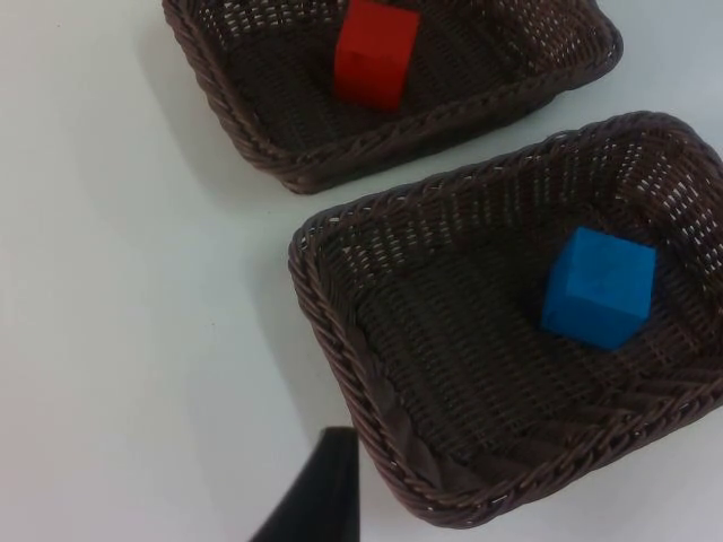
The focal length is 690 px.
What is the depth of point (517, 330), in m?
0.442
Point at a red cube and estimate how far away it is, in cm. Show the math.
Position in the image: (375, 45)
Opposite edges: (336, 46), (408, 63)
Span in pixels = √((408 - 336)² + (63 - 46)²) = 74 px
Real span ≈ 4.9 cm
Depth = focal length × real span / span in pixels = 690 × 4.9 / 74 = 45.7 cm
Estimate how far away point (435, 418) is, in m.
0.407
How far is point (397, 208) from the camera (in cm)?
42.1
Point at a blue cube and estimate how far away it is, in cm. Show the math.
Position in the image: (601, 279)
Opposite edges: (585, 343), (617, 238)
Span in pixels = √((617 - 585)² + (343 - 238)²) = 110 px
Real span ≈ 6.8 cm
Depth = focal length × real span / span in pixels = 690 × 6.8 / 110 = 42.7 cm
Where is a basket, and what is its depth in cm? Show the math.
Position in the image: (482, 411)
Opposite edges: (487, 162), (590, 471)
Span in pixels = √((590 - 487)² + (471 - 162)²) = 326 px
Real span ≈ 19.6 cm
Depth = focal length × real span / span in pixels = 690 × 19.6 / 326 = 41.5 cm
